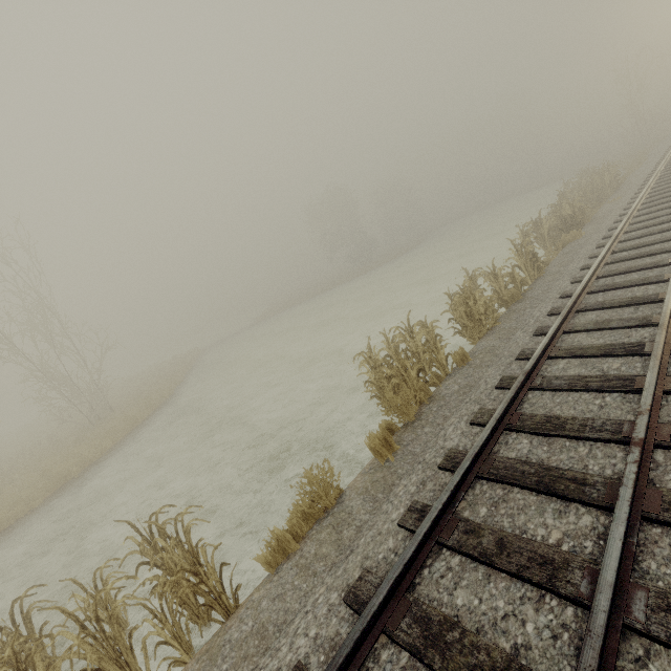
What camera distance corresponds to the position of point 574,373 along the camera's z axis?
527 cm

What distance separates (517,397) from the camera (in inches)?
204

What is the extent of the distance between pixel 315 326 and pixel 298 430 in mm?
15217

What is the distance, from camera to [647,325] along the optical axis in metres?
5.55

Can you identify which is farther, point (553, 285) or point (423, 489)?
point (553, 285)

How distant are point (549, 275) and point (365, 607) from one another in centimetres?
1077

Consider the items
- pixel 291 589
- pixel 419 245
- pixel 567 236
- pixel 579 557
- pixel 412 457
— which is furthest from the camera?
pixel 419 245

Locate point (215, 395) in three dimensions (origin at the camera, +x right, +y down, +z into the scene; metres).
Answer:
(-6.28, 3.15, 17.55)

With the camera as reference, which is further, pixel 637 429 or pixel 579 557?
pixel 637 429

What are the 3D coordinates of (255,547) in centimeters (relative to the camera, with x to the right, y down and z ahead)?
(-146, 388, 612)

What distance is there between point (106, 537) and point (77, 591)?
1.66 metres

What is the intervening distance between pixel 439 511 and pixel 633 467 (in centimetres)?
190

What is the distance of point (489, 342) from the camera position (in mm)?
7984

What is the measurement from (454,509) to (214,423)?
11681mm

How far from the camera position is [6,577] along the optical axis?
897 centimetres

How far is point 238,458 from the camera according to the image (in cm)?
973

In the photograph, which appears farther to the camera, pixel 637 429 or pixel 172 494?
pixel 172 494

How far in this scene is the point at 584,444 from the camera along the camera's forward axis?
13.1 ft

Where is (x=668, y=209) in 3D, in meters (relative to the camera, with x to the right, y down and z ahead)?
(10.95, -4.15, 11.03)

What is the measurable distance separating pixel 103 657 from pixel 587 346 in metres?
8.01

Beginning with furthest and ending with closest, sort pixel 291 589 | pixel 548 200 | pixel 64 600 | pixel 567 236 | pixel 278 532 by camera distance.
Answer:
pixel 548 200
pixel 567 236
pixel 64 600
pixel 278 532
pixel 291 589

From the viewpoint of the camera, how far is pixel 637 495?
10.2ft

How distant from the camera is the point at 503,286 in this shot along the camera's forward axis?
35.0 ft
